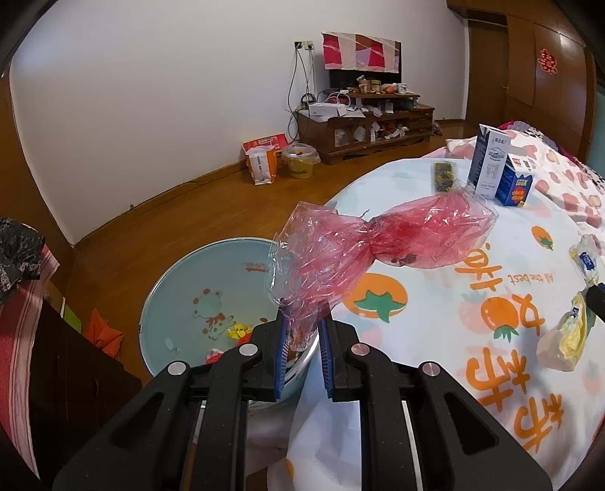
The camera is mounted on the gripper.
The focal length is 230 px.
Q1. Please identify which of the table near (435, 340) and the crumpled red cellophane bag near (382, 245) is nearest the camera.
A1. the crumpled red cellophane bag

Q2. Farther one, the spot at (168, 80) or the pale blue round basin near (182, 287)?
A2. the spot at (168, 80)

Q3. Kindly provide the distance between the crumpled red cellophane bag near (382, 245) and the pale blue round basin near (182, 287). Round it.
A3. about 30 cm

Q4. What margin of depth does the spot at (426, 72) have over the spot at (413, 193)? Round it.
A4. about 173 cm

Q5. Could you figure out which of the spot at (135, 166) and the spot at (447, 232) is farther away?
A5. the spot at (135, 166)

